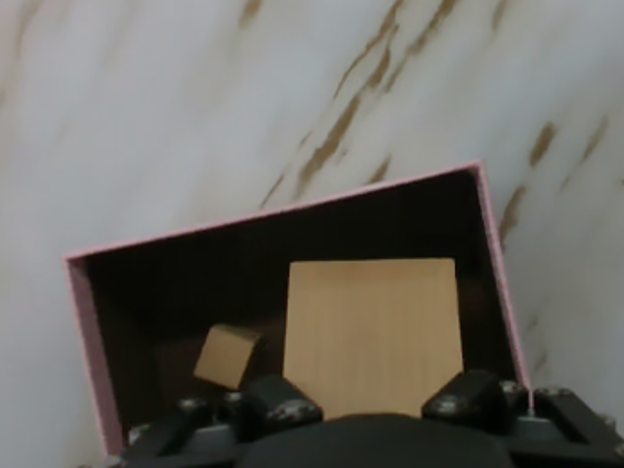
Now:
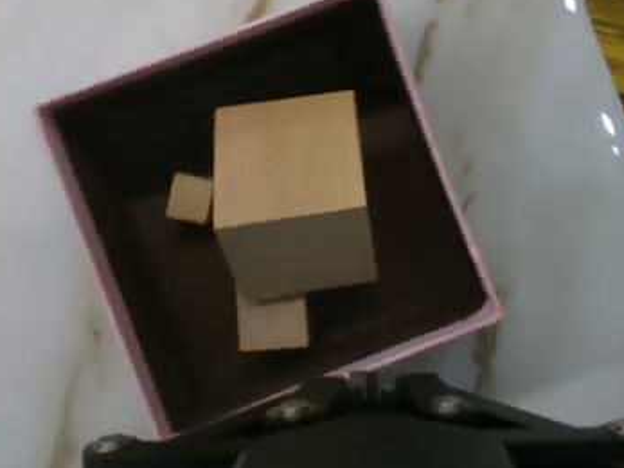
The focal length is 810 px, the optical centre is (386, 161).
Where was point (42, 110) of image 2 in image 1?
[72, 262]
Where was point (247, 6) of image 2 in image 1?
[318, 141]
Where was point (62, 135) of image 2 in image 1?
[91, 286]
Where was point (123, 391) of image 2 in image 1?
out of view
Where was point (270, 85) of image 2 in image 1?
[330, 235]
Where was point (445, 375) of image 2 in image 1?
out of view
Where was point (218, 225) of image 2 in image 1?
hidden
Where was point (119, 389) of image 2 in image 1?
out of view
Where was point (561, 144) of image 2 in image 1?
out of view
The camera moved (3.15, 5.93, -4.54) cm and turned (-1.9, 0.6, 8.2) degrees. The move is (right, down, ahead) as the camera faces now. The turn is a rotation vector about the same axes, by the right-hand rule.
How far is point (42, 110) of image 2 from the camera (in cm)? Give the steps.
In image 1: (72, 262)
Lens distortion: small
Without the rotation = (72, 262) rotated by (1.9, -0.6, -8.2) degrees = (79, 280)
Shift in y = 280 − 110 = 170 px
Pixels from centre = 280 − 161 = 119 px
Depth = (focal length × move down − pixels from centre × move ahead) / shift = (810 × 5.93 − 119 × (-4.54)) / 170 = (4803.3 − (-540.26)) / 170 = 5343.56 / 170 = 31.4 cm
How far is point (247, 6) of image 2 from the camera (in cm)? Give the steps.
In image 1: (318, 141)
Lens distortion: small
Without the rotation = (318, 141) rotated by (1.9, -0.6, -8.2) degrees = (305, 125)
Shift in y = 125 − 6 = 119 px
Pixels from centre = 125 − 161 = -36 px
Depth = (focal length × move down − pixels from centre × move ahead) / shift = (810 × 5.93 − (-36) × (-4.54)) / 119 = (4803.3 − 163.44) / 119 = 4639.86 / 119 = 39.0 cm
